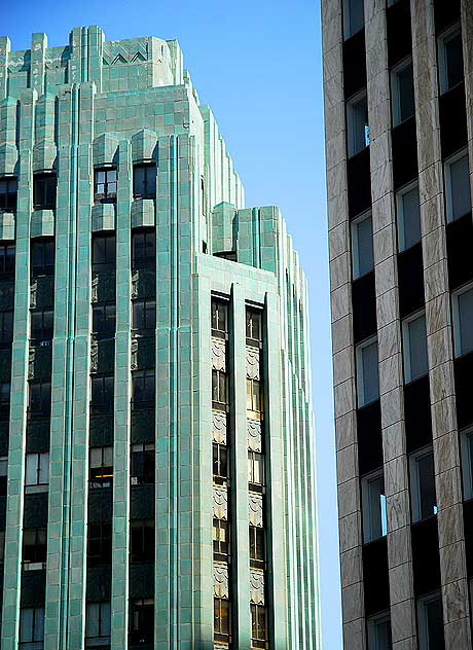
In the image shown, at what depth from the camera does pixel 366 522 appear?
211 ft

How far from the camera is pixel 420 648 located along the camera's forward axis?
59.3 meters

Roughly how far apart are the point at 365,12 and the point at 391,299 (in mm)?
13660

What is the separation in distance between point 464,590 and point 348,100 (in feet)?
77.6

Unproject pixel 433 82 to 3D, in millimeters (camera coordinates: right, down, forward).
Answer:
(7630, -9383, 65938)

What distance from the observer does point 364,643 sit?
62562mm

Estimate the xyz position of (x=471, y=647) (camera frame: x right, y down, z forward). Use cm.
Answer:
(773, 1060, 5597)

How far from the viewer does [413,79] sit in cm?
6725

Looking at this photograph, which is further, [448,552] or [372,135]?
[372,135]

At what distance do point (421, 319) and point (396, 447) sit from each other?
195 inches

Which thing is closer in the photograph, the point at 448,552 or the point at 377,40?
the point at 448,552

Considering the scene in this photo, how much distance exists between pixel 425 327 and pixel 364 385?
4.27m

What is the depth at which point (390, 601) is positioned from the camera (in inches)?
2418

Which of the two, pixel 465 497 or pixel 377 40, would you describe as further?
pixel 377 40

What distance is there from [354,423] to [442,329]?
6173 mm

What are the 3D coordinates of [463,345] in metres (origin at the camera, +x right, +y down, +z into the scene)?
(8.16, 0.72, 61.22)

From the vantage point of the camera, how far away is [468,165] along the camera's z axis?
63438 mm

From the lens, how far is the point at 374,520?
210 feet

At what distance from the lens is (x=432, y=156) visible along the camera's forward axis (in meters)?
64.9

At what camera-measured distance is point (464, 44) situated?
2539 inches

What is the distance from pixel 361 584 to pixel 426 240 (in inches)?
516
